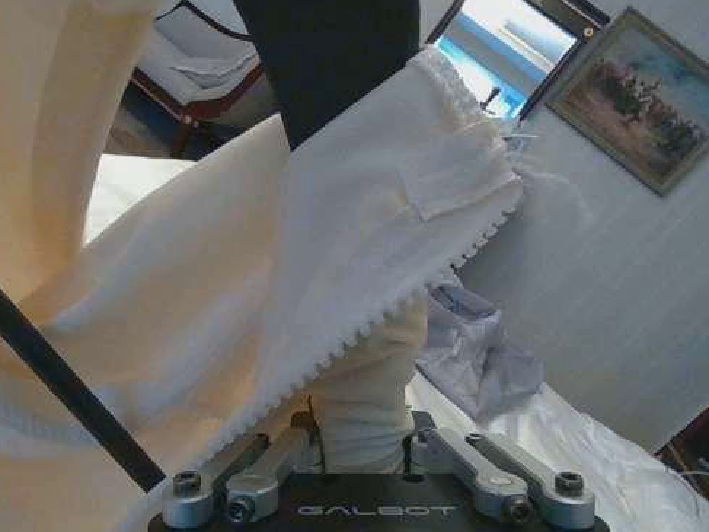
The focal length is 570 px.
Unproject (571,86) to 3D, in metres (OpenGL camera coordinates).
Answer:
(1.158, 0.957, -3.153)

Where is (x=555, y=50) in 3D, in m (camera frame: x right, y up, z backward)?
(1.058, 1.137, -3.112)

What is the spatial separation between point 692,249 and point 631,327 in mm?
511

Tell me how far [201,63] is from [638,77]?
227.7 cm

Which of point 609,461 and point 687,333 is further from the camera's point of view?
point 687,333

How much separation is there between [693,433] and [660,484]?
7.468ft

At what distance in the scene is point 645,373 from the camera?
323.1cm

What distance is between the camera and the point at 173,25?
352.3cm

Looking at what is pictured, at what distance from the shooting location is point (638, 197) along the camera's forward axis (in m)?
3.15

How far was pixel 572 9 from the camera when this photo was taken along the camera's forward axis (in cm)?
305.8

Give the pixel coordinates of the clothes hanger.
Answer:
(0,322)

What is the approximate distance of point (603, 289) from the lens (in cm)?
324.3

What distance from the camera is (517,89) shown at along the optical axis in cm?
318.9

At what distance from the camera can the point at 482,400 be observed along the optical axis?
94.9 cm

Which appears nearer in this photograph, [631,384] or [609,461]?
[609,461]

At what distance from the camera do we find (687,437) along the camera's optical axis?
308.8cm

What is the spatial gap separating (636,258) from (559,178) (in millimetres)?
604
